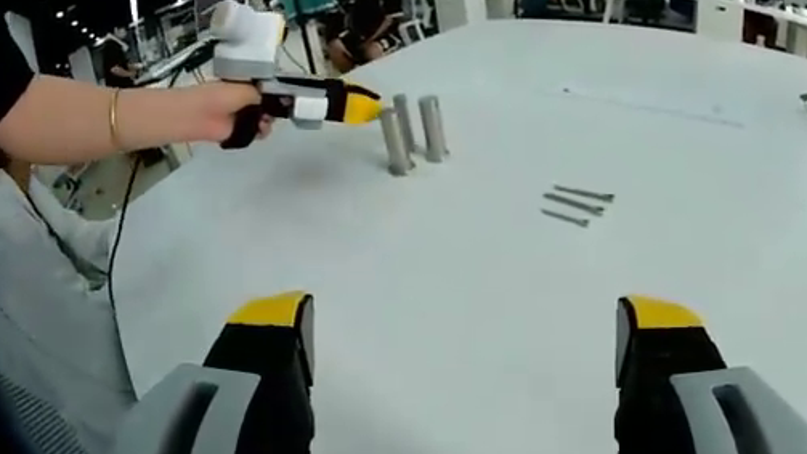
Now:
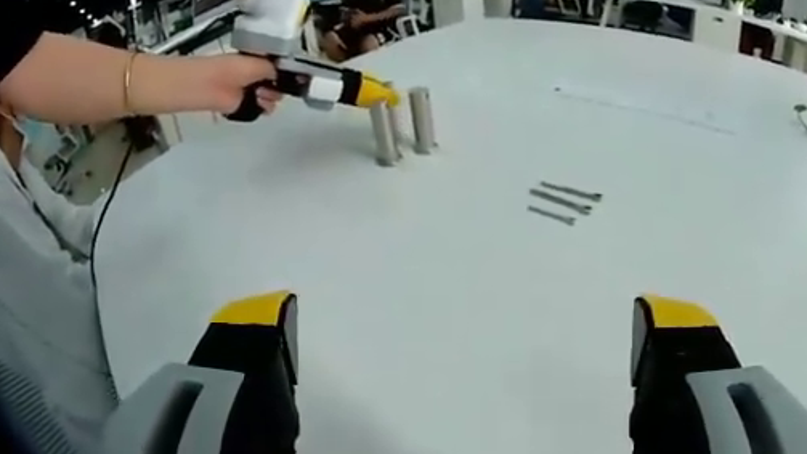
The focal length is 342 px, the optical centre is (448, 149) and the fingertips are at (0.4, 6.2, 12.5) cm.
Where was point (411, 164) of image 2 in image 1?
[423, 172]
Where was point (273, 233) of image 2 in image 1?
[285, 247]
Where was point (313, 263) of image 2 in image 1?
[326, 276]
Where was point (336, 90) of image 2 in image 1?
[321, 109]
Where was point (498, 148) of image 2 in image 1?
[508, 152]
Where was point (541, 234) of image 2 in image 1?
[553, 238]
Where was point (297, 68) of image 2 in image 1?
[281, 89]
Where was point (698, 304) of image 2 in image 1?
[683, 304]
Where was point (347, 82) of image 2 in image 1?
[332, 99]
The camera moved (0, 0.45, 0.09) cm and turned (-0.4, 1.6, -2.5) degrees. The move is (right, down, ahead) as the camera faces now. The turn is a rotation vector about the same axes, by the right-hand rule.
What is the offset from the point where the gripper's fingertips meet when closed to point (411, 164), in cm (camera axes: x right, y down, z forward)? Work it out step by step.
In image 1: (423, 172)
Lens distortion: small
Corrected for the turn = (423, 172) rotated by (0.4, -1.6, 2.5) degrees = (412, 168)
Shift in y = 168 - 164 = 4 px, too small to triangulate
Depth by eye ≈ 32.6 cm
Right of the camera = (x - centre x) * depth / focal length = (411 - 448) * 32.6 / 342 = -3.5 cm
Down from the camera = (y - centre y) * depth / focal length = (164 - 149) * 32.6 / 342 = 1.4 cm
Offset = (right, down, depth) - fingertips = (-3.5, 1.4, 32.6) - (0.4, 6.2, 12.5) = (-3.9, -4.8, 20.1) cm
If I closed now, would that point be between the fingertips? no
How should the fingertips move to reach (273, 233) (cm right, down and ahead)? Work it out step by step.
In image 1: (285, 247)
Lens distortion: too large to triangulate
Depth by eye ≈ 25.0 cm
Right of the camera ≈ -14.5 cm
Down from the camera ≈ 6.9 cm
Offset = (right, down, depth) - fingertips = (-14.5, 6.9, 25.0) - (0.4, 6.2, 12.5) = (-14.9, 0.7, 12.5) cm
If I closed now, would that point be between the fingertips? no
